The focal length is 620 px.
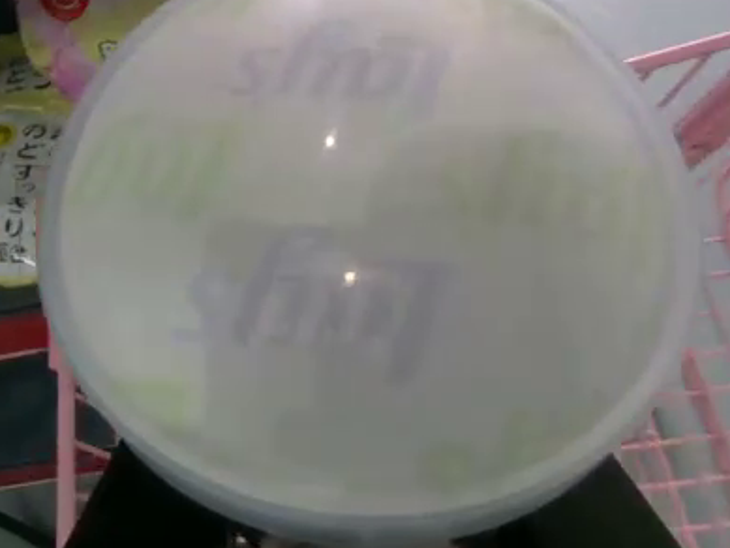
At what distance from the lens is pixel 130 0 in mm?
382

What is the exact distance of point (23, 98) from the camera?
538mm

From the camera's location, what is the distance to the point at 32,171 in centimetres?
50.6

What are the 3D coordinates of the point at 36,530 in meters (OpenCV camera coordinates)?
(-0.494, 0.388, 0.863)

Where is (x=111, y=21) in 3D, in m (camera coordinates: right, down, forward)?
(-0.164, -0.164, 0.388)

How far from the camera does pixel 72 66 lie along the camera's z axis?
404mm

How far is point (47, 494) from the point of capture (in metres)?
0.86

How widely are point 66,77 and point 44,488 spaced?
0.70 meters

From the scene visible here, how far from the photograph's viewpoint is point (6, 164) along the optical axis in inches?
19.91

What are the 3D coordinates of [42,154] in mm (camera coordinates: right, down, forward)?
(-282, -105, 514)

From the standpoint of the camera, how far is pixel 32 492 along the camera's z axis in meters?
0.86

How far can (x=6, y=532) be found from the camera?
0.86 m

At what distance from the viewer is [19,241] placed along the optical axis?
48.3 centimetres
